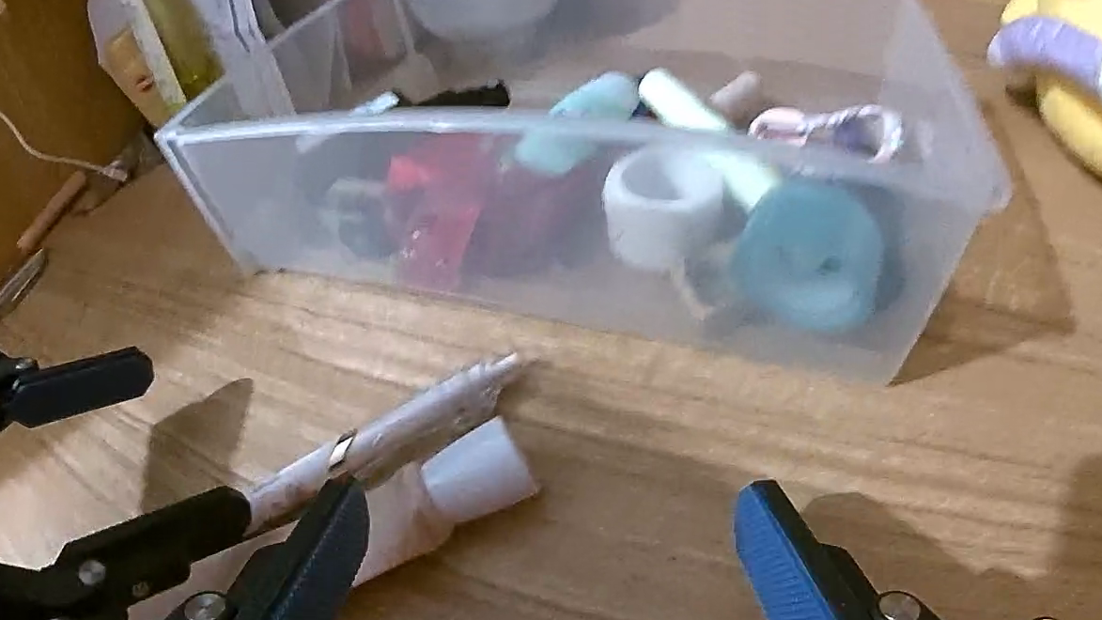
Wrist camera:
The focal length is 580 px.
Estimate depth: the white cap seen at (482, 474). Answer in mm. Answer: 133mm
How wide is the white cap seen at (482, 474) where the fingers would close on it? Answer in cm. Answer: 2.4cm
